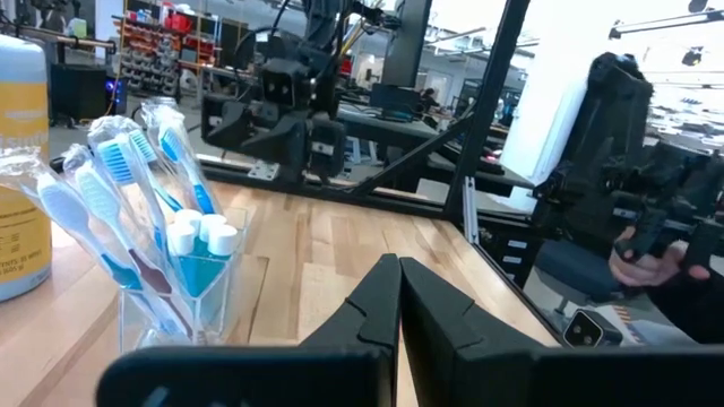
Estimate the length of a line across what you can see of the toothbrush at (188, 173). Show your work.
Real size ≈ 8.8 cm
Opposite edges: (162, 128), (210, 212)
Size in pixels = √((210 - 162)² + (212 - 128)²) = 97 px
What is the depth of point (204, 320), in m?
0.283
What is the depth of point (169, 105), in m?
0.327
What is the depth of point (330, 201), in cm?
73.7
